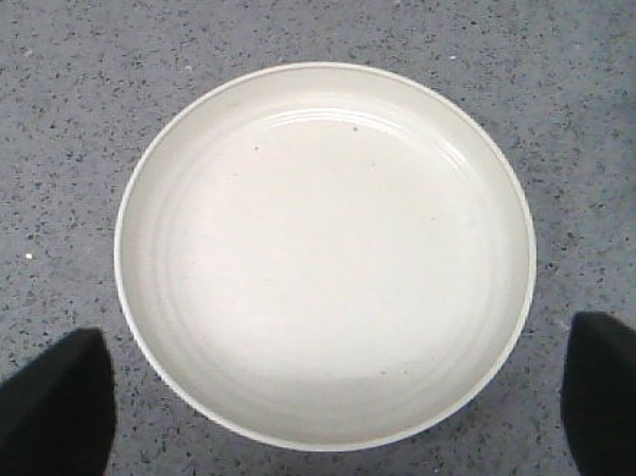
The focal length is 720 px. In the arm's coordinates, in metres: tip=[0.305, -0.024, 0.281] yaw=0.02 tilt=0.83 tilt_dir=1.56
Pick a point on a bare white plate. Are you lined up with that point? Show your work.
Bare white plate: pixel (326, 256)
Where the gripper would land if lowered straight down: (310, 471)
Error right in the image ~ 0.006 m
Error up in the image ~ 0.096 m
Image right, in the arm's axes = (cos(yaw), sin(yaw)) = (cos(0.02), sin(0.02)) = (1.000, 0.020)
Image up, in the arm's axes = (-sin(yaw), cos(yaw)) = (-0.020, 1.000)
Move = error right * image right + error up * image up = 0.006 * (1.000, 0.020) + 0.096 * (-0.020, 1.000) = (0.004, 0.096) m
Target = tip + move = (0.305, -0.024) + (0.004, 0.096) = (0.309, 0.072) m
Length of the move = sqrt(0.004**2 + 0.096**2) = 0.096 m
Lined up (within 0.02 m)? 0.096 >= 0.02, so no
